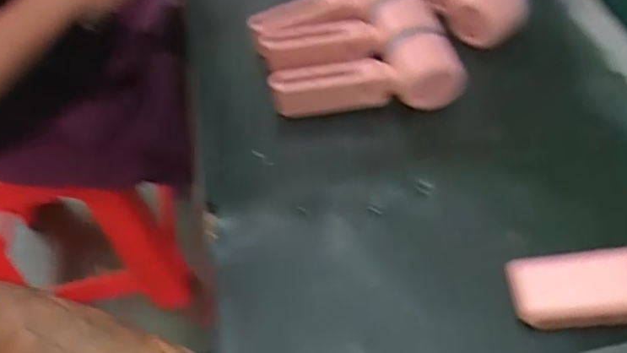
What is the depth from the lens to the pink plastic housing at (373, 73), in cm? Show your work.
Edge pixels: (266, 79), (465, 71)
Real size across the view ≈ 18.1 cm
Size in pixels = √((465 − 266)² + (79 − 71)²) = 199 px
Focal length ≈ 560 px
Depth = focal length × real size / size in pixels = 560 × 18.1 / 199 = 50.9 cm
